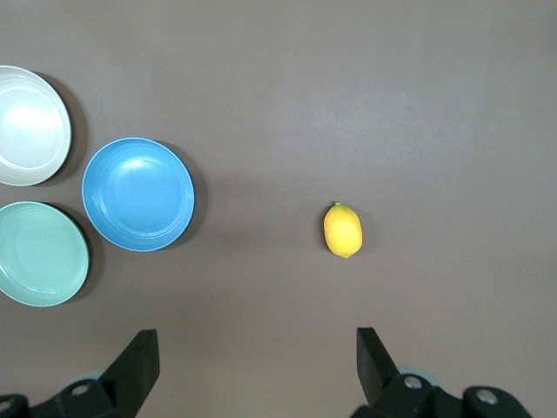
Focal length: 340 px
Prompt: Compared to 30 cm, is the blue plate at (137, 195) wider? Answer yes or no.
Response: no

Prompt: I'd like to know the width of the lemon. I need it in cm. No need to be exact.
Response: around 6 cm

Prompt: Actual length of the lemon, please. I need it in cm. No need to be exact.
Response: around 9 cm

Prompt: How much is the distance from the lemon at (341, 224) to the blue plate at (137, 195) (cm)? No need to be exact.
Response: around 36 cm

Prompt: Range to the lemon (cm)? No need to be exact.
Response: around 54 cm

